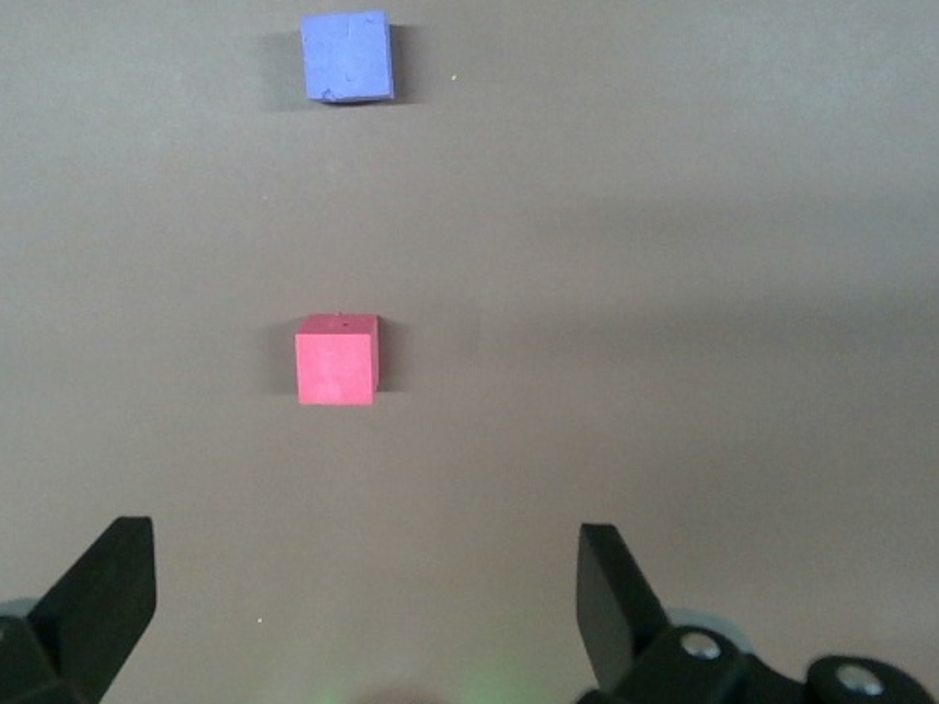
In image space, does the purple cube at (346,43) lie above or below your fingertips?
above
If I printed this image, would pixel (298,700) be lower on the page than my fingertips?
yes
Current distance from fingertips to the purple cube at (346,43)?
about 42.5 centimetres
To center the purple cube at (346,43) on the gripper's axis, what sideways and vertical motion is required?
left: 3.8 centimetres, up: 20.8 centimetres
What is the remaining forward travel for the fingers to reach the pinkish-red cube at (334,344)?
about 39.7 centimetres
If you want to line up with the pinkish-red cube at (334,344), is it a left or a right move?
left
